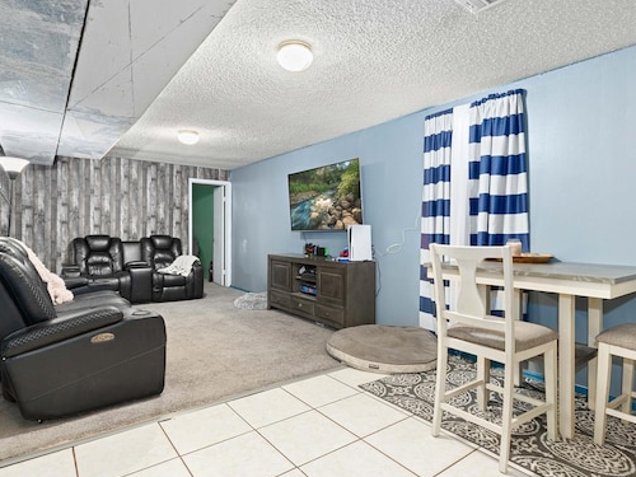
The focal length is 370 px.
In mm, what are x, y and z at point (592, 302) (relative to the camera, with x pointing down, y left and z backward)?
(377, -1633, -2222)

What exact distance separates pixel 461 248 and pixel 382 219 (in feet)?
7.32

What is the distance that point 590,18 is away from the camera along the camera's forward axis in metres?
2.03

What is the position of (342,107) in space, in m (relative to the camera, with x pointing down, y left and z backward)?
(-1.26, -0.24, -3.52)

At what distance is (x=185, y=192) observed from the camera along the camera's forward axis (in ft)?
22.0

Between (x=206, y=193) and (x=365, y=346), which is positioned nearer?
(x=365, y=346)

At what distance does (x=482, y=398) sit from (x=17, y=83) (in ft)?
11.7

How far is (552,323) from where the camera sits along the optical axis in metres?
2.73

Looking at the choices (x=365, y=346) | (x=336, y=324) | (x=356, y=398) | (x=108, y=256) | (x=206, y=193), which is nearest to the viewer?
(x=356, y=398)

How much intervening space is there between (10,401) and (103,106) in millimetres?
2174

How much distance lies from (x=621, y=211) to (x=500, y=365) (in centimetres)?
143

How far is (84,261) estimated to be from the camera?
536 centimetres

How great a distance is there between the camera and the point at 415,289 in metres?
3.66

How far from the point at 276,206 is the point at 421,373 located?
3660mm

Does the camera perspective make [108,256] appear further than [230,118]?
Yes

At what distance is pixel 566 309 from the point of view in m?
1.89

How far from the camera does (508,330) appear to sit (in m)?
1.68

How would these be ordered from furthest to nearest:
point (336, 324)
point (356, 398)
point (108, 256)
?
point (108, 256) → point (336, 324) → point (356, 398)

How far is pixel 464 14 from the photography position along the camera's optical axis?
1.98 meters

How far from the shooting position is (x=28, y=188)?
538 cm

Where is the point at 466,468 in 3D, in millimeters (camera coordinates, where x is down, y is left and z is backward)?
(1035, -666, -1682)

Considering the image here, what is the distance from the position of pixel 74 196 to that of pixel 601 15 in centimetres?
656
